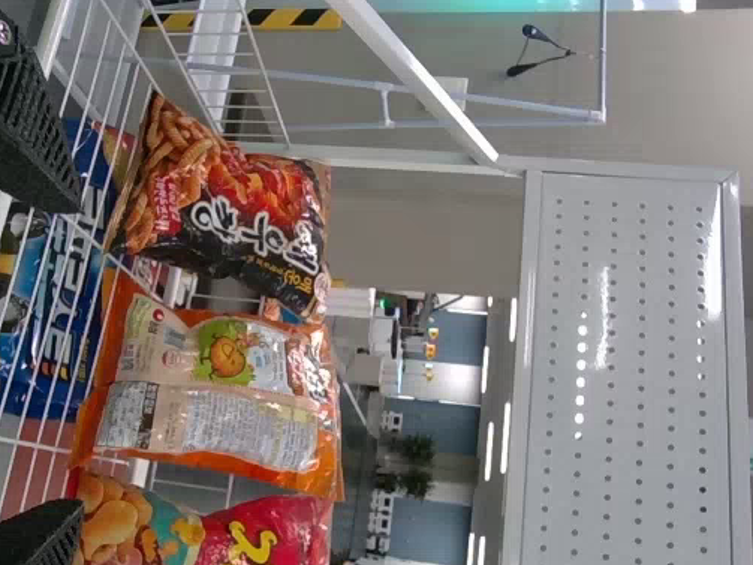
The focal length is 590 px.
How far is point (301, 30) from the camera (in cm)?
201.8
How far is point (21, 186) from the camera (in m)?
0.137
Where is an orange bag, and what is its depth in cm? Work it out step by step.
Pixel: (228, 393)
Endpoints: (97, 370), (338, 401)
Apparent size = √((338 − 97)² + (401 − 370)²) = 243 px
Actual size ≈ 21.0 cm
Depth = focal length × actual size / apparent size = 590 × 21.0 / 243 = 51.0 cm
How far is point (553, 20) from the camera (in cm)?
182.9
